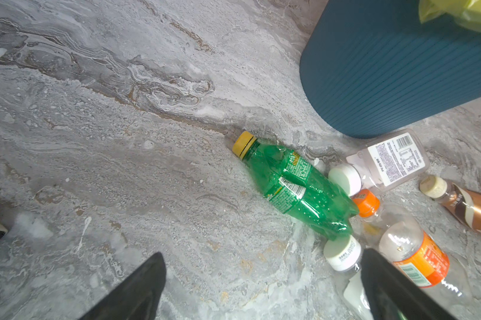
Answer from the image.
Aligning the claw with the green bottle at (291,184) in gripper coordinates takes 3.3 cm right and 4.1 cm down.
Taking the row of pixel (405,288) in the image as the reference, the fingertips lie above it.
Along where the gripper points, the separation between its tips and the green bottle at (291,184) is 11.4 cm.
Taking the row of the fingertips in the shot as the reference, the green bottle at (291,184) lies above it.
